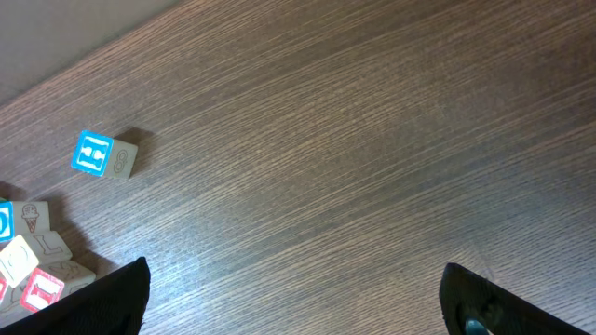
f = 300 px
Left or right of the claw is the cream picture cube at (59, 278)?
Left!
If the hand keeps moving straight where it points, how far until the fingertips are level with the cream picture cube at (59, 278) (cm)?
About 9.6 centimeters along the axis.
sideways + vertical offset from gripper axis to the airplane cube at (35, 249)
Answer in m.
The gripper should go 0.201 meters left and 0.083 meters down.
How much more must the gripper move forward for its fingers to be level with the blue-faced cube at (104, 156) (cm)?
Roughly 13.7 centimeters ahead of the tips.
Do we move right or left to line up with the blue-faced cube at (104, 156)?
Pretty sure it's left.
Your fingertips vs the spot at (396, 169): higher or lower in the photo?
In the photo, the fingertips appear lower than the spot at (396, 169).
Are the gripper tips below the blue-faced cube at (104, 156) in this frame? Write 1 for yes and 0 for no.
1.
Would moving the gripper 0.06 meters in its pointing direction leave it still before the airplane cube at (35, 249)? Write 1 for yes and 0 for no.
1
